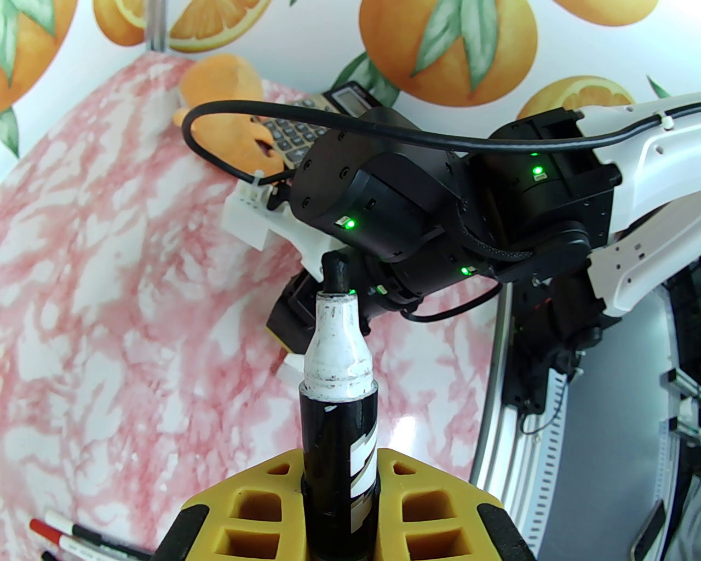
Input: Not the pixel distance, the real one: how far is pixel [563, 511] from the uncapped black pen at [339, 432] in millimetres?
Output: Around 475mm.
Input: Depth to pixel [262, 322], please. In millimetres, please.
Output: It's 353mm away.
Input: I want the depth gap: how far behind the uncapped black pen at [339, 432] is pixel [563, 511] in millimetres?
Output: Looks like 267mm.
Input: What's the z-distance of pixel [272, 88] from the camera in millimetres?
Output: That's 527mm.
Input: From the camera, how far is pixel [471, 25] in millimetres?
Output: Maybe 402mm.
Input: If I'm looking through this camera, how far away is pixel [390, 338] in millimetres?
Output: It's 383mm away.
